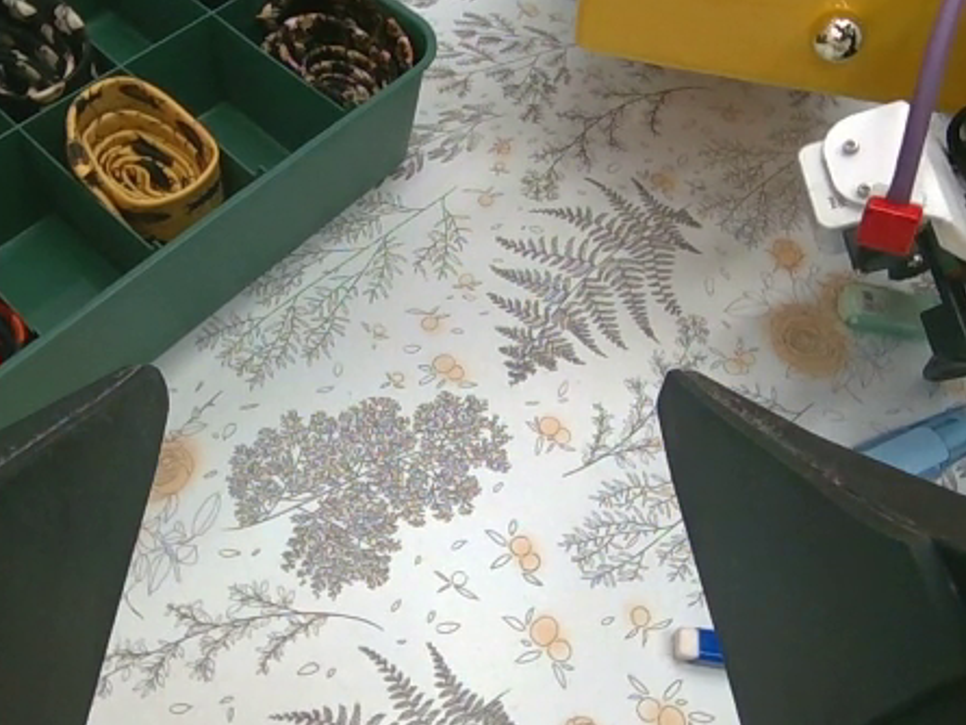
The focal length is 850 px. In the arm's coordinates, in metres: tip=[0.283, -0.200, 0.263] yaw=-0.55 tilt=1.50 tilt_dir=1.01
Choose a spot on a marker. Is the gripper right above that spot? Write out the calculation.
Marker: at (693, 645)
Going straight down, the gripper lands at: (358, 673)
Error right in the image ≈ 0.139 m
Error up in the image ≈ 0.011 m
Image right, in the arm's axes = (cos(yaw), sin(yaw)) = (cos(-0.55), sin(-0.55)) = (0.853, -0.523)
Image up, in the arm's axes = (-sin(yaw), cos(yaw)) = (0.523, 0.853)
Move = error right * image right + error up * image up = 0.139 * (0.853, -0.523) + 0.011 * (0.523, 0.853) = (0.124, -0.063) m
Target = tip + move = (0.283, -0.200) + (0.124, -0.063) = (0.407, -0.263) m
Length of the move = sqrt(0.124^2 + (-0.063)^2) = 0.139 m
Lined up (within 0.02 m)? 0.139 >= 0.02, so no
